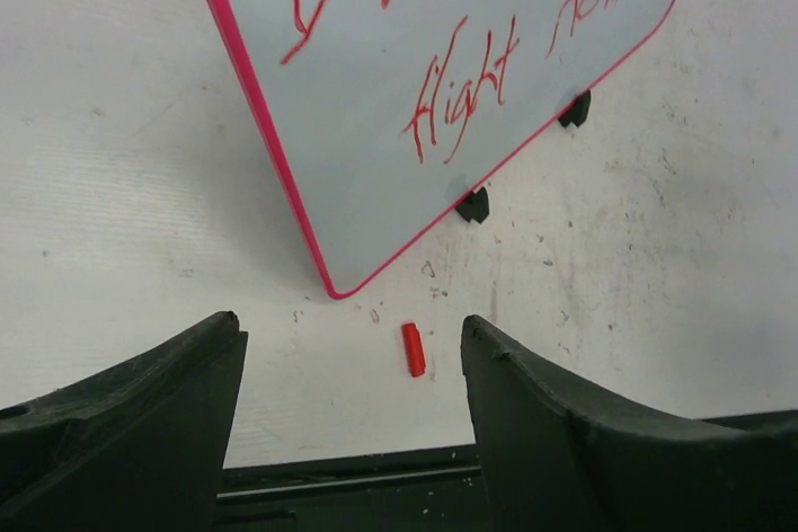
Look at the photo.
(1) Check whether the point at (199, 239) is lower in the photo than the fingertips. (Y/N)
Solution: N
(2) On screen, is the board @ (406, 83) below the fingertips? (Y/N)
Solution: N
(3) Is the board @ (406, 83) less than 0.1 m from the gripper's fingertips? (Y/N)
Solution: N
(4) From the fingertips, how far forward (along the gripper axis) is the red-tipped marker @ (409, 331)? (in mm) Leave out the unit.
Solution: 127
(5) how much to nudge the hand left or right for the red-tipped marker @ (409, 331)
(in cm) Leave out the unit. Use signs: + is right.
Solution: 3.9
